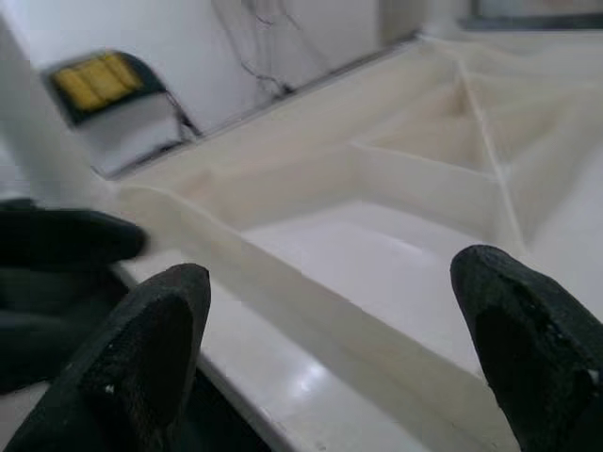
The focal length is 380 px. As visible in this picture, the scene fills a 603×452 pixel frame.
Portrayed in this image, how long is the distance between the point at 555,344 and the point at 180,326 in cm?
6.9

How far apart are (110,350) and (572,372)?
0.07 m

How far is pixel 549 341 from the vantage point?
0.06m

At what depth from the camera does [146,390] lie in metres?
0.07

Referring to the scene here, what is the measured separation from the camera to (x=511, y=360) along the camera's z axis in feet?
0.24

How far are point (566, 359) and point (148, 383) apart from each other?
0.07m

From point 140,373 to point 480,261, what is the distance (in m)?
0.07

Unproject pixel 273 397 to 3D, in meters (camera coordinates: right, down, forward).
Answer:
(-0.012, 0.077, 0.164)

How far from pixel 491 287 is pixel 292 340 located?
12.6 centimetres

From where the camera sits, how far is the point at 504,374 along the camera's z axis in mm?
75

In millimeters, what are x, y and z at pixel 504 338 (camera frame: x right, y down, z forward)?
(40, 23, 75)

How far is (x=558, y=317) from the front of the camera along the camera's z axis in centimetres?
6.4

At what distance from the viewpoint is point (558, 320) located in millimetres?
64

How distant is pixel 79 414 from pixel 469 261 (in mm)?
83

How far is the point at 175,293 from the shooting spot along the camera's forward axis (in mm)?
78

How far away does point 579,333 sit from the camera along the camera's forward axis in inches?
2.41

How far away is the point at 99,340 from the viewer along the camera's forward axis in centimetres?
6.4

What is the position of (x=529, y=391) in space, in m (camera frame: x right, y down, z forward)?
(0.041, 0.030, 0.068)
